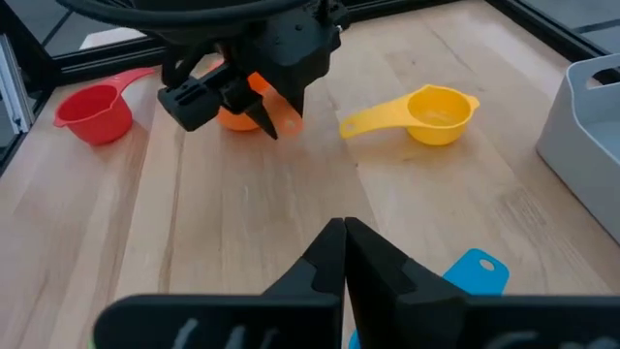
Query: In the photo, is the red cup at (104, 121) right or left of the yellow cup at (436, 110)?
Result: Left.
Query: do the fingertips undershoot the yellow cup at (436, 110) when the gripper goes 20 inches forward? Reply YES or NO.
Result: NO.
